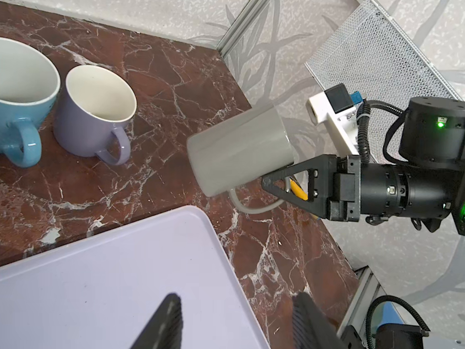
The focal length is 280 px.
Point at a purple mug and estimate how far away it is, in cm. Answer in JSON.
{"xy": [110, 106], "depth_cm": 40.0}
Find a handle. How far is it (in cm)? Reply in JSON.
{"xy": [26, 159], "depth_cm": 27.1}
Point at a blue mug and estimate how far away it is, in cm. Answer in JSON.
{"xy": [7, 82], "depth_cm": 30.7}
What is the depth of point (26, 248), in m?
0.294
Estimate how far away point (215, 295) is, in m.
0.402
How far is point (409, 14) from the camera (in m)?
0.620
